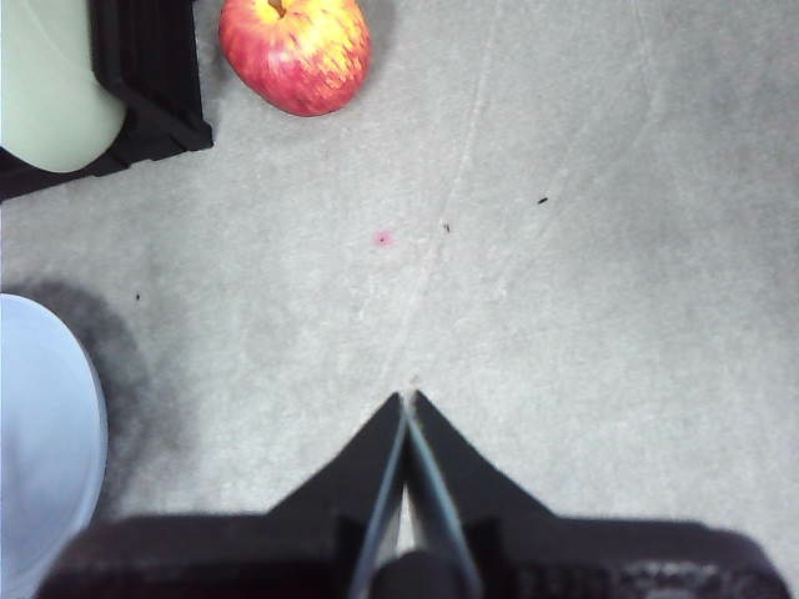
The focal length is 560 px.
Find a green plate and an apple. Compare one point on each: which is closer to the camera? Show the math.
Green plate: pixel (45, 86), depth ≈ 24.7 cm
Apple: pixel (295, 50), depth ≈ 27.6 cm
Compare the depths: 24.7 < 27.6
Closer: green plate
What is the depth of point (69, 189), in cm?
37.7
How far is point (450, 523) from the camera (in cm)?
8.0
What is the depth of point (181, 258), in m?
0.35
